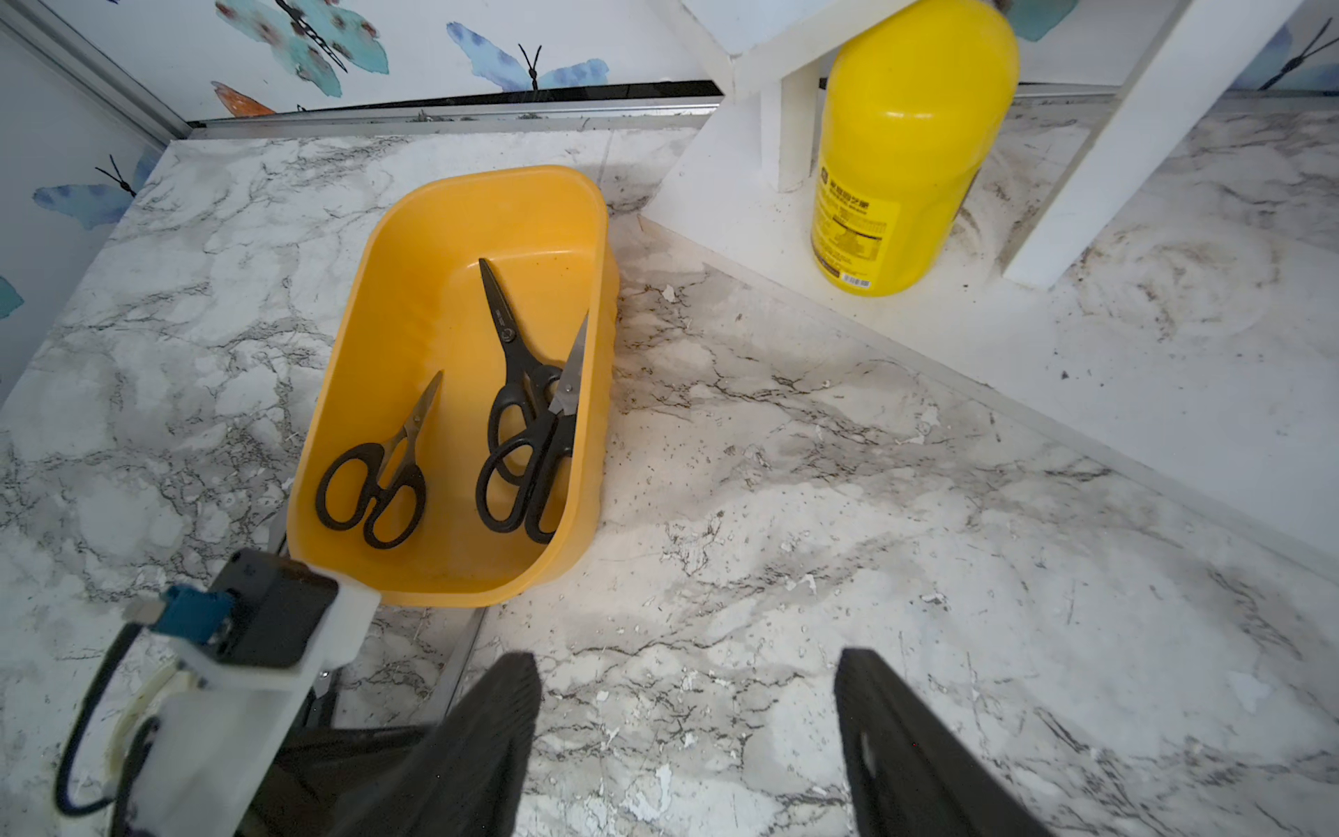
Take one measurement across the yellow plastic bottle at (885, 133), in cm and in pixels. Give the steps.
Real span ≈ 6.8 cm
Edges: (825, 106), (975, 173)
Span in the image = √((975 - 825)² + (173 - 106)²) = 164 px
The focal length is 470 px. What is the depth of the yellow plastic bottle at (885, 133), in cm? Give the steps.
Depth = focal length × real span / span in the image = 470 × 6.8 / 164 = 19.5 cm
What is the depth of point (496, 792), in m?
0.083
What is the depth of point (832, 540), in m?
0.254
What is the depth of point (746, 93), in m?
0.169
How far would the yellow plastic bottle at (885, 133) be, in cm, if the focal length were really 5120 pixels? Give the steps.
Depth = focal length × real span / span in the image = 5120 × 6.8 / 164 = 212.3 cm
